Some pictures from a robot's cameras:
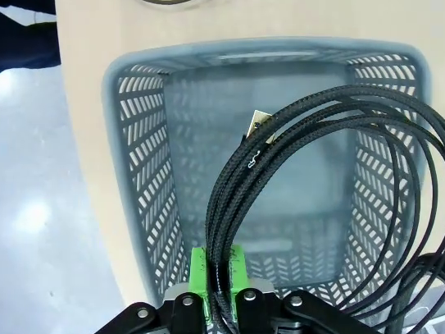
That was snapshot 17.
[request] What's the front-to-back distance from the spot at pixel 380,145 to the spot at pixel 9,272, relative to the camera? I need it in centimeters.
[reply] roughly 118.2 centimetres
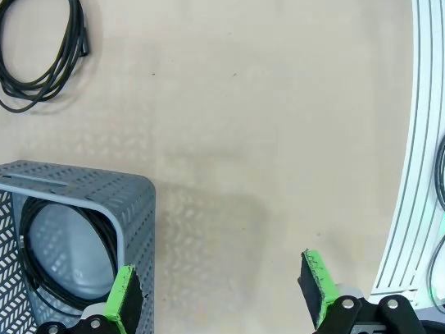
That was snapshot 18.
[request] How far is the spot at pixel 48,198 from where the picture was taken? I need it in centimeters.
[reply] roughly 19.0 centimetres
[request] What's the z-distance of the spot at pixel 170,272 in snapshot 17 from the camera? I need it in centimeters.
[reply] roughly 27.8 centimetres
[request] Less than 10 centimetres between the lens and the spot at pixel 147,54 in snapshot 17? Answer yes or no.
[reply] no
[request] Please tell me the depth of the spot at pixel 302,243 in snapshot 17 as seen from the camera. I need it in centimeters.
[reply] roughly 34.5 centimetres
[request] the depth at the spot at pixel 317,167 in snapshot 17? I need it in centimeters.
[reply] roughly 31.3 centimetres
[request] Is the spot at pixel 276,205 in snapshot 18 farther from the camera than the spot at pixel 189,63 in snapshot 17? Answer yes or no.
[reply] yes
